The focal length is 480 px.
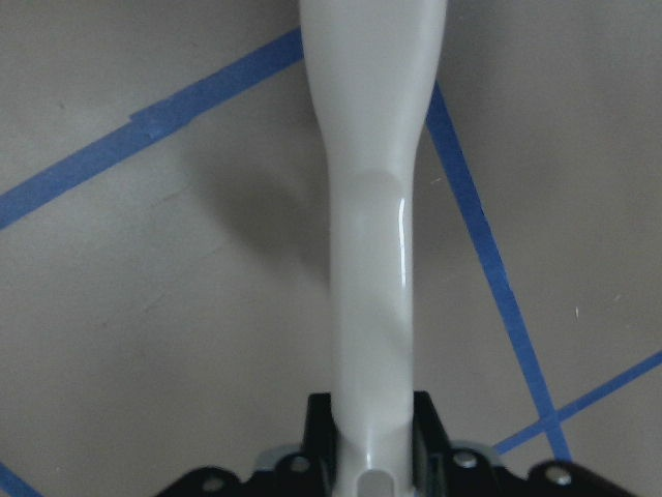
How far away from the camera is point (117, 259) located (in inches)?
7.33

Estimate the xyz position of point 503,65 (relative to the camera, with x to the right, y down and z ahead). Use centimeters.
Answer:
(6.7, -7.3, 19.4)

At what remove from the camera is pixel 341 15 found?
0.372ft

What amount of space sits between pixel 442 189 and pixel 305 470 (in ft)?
0.444

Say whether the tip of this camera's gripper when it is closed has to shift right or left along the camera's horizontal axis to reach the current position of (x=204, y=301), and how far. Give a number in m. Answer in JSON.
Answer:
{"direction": "left", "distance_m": 0.067}

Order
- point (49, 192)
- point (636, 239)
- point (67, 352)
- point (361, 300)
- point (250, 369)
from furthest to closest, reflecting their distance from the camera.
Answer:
point (636, 239) → point (250, 369) → point (67, 352) → point (49, 192) → point (361, 300)

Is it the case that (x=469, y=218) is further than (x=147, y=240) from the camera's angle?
Yes

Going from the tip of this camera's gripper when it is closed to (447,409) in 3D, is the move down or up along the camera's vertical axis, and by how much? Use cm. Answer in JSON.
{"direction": "down", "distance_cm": 2.9}

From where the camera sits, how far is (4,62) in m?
0.153

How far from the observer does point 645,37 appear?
8.05 inches

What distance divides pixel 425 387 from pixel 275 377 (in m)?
0.080

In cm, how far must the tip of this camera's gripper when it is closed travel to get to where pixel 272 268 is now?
7.7

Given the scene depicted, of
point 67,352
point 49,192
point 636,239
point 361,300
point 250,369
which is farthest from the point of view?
point 636,239

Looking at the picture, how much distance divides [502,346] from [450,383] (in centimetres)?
3.3

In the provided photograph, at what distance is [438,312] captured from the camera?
0.764ft

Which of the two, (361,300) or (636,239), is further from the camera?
(636,239)

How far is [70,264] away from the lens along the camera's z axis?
0.182 m

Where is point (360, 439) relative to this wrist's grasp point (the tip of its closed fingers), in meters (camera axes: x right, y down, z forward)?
(-0.005, -0.008, -0.031)

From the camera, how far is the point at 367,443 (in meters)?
0.128

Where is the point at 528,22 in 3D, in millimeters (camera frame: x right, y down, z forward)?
(76, -89, 190)

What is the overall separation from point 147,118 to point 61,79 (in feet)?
0.094

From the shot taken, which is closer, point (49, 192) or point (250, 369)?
point (49, 192)

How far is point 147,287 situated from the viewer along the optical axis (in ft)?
0.634

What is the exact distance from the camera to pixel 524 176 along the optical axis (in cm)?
21.6

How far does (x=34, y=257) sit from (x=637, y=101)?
0.261 m

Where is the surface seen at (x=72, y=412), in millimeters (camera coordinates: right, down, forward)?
(-115, 73, 207)

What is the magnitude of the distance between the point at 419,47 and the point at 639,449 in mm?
330
